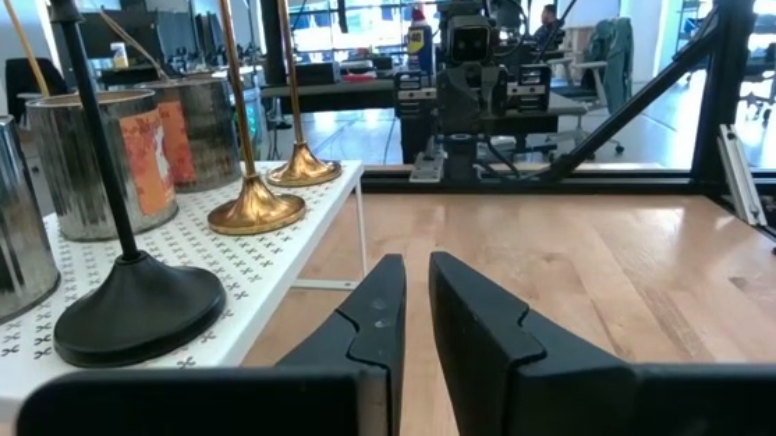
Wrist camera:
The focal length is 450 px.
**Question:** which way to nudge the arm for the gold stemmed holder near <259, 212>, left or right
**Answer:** Left

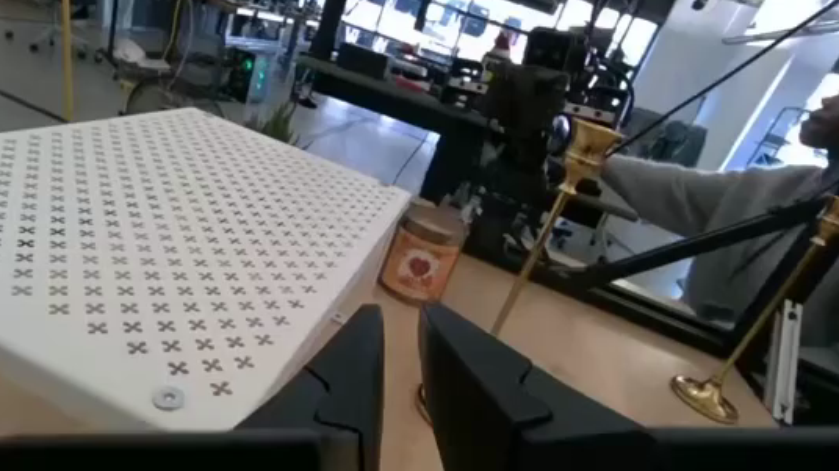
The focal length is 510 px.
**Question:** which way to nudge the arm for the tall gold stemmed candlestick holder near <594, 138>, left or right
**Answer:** Right

